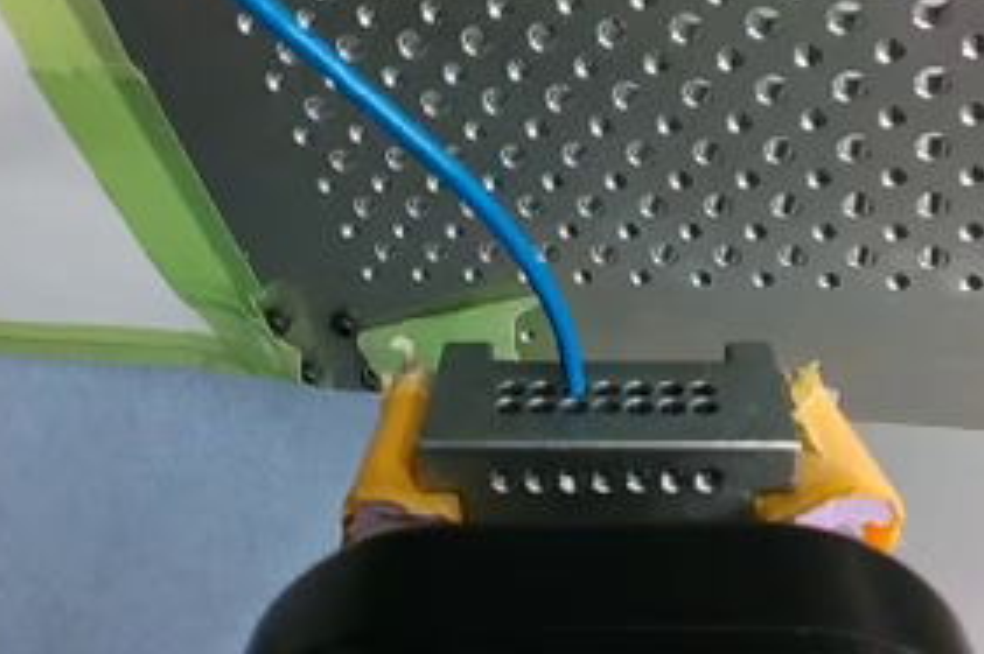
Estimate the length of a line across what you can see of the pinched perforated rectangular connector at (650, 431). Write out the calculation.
Real size ≈ 4.4 cm
Opposite edges: (421, 431), (796, 431)
Size in the image = 796 - 421 = 375 px
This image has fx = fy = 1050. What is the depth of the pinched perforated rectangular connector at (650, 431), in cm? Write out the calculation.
Depth = focal length * real size / size in the image = 1050 * 4.4 / 375 = 12.3 cm
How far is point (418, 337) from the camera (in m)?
0.388
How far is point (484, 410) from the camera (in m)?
0.128
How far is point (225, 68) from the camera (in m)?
0.325
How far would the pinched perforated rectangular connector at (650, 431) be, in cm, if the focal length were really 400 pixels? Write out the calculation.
Depth = focal length * real size / size in the image = 400 * 4.4 / 375 = 4.7 cm
